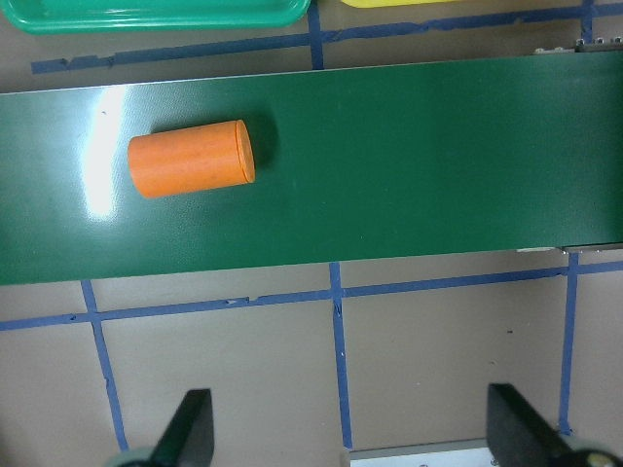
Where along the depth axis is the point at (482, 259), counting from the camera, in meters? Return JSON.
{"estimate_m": 0.447}
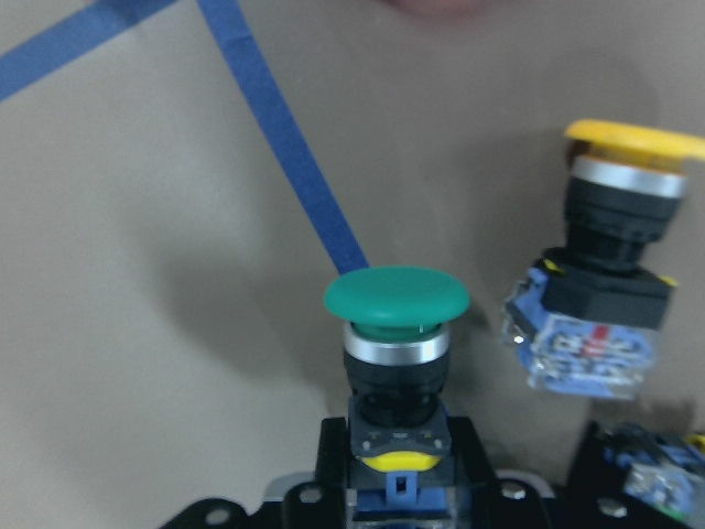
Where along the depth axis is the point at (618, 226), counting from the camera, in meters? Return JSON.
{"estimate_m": 0.154}
